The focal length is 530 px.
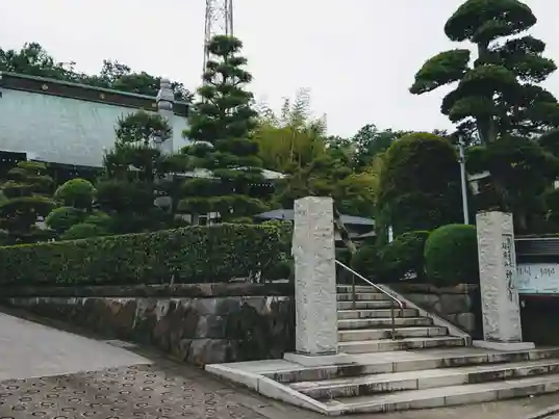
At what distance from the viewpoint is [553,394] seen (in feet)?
21.5

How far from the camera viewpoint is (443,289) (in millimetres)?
8984

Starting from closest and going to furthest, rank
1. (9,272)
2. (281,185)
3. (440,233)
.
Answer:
(440,233)
(9,272)
(281,185)

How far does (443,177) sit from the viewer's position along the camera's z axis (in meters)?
12.0

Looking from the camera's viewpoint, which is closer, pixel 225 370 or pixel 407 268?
pixel 225 370

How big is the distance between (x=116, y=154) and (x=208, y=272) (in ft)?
13.7

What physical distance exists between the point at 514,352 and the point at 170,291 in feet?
16.5

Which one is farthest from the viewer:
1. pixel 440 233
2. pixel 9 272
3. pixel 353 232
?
pixel 353 232

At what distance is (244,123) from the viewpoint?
1058cm

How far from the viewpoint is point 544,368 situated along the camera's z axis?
7277 millimetres

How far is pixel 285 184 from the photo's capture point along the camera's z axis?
1560 centimetres

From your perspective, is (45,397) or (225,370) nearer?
(45,397)

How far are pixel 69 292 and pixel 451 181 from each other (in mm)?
8371

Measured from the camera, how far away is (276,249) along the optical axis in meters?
7.66

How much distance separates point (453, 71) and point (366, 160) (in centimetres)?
1996

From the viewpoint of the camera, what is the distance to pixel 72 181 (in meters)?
13.7

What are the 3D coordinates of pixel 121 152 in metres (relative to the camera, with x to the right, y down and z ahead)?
(-3.04, -1.10, 10.27)

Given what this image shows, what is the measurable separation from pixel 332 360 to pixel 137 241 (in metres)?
3.70

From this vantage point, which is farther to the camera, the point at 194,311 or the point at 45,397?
the point at 194,311

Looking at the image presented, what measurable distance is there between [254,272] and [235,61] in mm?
5139

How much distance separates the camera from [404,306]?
29.8 feet

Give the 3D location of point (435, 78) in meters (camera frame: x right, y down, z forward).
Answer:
(3.09, -2.59, 10.44)

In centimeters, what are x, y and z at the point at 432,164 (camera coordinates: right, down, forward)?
(342, -100, 1185)
